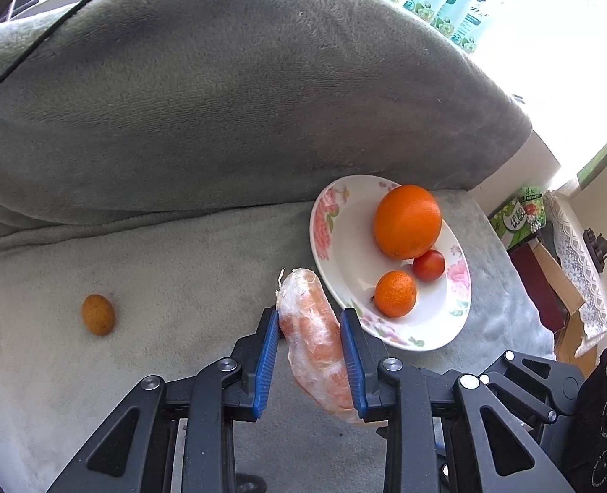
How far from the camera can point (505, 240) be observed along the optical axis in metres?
0.600

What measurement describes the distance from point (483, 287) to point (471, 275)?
26 mm

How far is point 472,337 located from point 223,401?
0.885 ft

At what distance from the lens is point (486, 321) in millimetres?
243

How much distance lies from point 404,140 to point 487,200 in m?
0.489

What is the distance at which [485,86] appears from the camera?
0.172 m

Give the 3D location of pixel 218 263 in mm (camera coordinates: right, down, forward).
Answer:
(-65, 13, 190)

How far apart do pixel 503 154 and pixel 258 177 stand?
369mm

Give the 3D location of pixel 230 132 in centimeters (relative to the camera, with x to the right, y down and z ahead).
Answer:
(-4.4, -6.8, 13.9)

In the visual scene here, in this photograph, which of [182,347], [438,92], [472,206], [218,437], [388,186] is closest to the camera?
[218,437]

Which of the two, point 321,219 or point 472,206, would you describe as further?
point 472,206

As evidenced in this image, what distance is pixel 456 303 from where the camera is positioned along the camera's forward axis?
0.699ft

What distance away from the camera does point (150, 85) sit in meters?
0.088

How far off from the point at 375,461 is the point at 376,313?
12.3 cm

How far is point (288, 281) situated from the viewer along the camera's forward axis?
4.82 inches

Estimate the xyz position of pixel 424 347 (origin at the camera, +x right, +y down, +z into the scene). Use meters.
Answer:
(0.091, 0.077, 0.169)

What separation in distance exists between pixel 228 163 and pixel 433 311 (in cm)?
21.4

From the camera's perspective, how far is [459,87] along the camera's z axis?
0.555 feet

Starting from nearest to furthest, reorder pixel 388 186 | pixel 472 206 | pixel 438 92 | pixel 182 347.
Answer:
pixel 182 347 → pixel 438 92 → pixel 388 186 → pixel 472 206

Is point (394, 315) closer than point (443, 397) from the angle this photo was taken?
No

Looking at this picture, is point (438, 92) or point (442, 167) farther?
point (442, 167)

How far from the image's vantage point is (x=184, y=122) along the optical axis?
0.117 meters

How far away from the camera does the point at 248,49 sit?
3.74 inches
